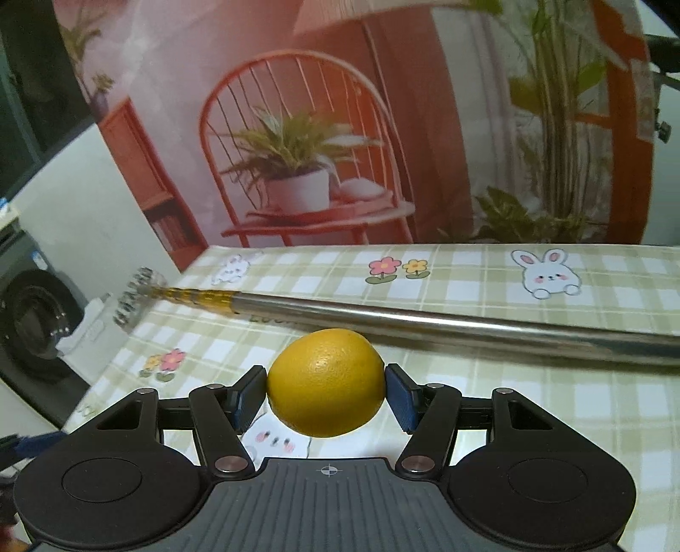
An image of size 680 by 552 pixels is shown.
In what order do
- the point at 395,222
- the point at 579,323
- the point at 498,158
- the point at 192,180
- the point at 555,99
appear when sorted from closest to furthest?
1. the point at 579,323
2. the point at 555,99
3. the point at 498,158
4. the point at 395,222
5. the point at 192,180

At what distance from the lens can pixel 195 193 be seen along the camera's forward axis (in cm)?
69.8

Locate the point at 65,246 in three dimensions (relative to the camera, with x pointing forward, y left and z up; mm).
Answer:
(1091, 1208, 233)

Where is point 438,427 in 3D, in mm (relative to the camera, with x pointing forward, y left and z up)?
(70, -27, -32)

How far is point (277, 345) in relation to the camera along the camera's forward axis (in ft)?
1.13

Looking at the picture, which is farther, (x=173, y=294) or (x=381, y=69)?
(x=173, y=294)

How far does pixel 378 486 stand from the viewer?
1.94 inches

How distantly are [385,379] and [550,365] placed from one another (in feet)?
0.60

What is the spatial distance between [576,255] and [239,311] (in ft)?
1.41

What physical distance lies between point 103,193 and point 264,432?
4.227 feet

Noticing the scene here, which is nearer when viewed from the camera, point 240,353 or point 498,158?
point 240,353

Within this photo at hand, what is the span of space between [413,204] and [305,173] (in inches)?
8.47

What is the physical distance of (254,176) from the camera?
0.62m

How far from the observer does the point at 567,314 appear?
0.791 feet

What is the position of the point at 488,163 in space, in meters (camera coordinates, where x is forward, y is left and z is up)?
(0.453, -0.275, 0.227)

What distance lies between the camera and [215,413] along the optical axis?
0.257 feet

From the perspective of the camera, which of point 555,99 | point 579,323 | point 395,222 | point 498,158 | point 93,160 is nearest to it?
point 579,323

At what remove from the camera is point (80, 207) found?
40.76 inches

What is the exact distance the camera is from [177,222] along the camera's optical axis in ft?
2.56

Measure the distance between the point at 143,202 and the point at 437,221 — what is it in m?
0.76

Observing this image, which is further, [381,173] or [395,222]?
[395,222]

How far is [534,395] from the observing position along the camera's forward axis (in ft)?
0.67

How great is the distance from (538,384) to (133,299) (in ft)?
2.19
